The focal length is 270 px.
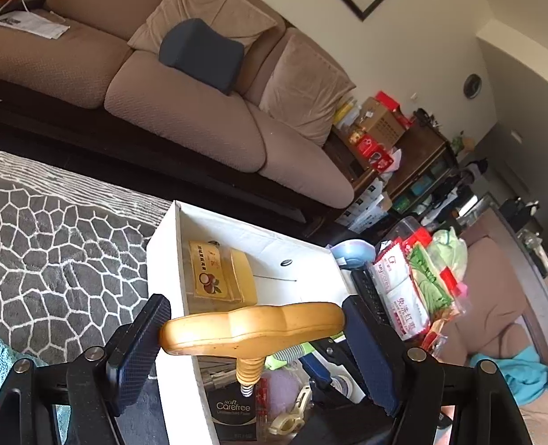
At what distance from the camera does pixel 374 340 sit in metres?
0.084

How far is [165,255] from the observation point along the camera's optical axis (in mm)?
285

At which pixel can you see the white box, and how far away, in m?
(164, 260), 0.284 m

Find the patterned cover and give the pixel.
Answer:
(12, 229)

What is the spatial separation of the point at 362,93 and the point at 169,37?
59.14 inches

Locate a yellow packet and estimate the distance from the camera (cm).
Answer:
[212,268], 33.0 cm

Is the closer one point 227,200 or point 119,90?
point 119,90

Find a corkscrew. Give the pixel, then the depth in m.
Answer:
[280,321], 0.101 m

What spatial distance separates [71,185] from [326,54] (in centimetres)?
156.0

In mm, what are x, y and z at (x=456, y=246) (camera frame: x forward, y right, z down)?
(1280, 1019, 128)

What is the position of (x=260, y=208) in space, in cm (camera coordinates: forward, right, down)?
(132.8, -6.5, -6.9)

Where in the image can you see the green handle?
[283, 355]

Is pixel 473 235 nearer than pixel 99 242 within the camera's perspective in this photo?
No

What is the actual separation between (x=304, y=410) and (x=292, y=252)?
25.2 centimetres

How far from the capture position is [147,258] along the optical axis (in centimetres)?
34.0

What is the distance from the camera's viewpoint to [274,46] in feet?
4.084

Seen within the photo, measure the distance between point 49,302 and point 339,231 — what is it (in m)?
1.976

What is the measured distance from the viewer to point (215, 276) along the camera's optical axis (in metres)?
0.328

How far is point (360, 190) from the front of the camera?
1449mm

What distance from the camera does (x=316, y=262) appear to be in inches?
19.90

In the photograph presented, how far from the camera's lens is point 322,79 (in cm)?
138.4

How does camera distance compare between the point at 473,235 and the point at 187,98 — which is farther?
the point at 473,235
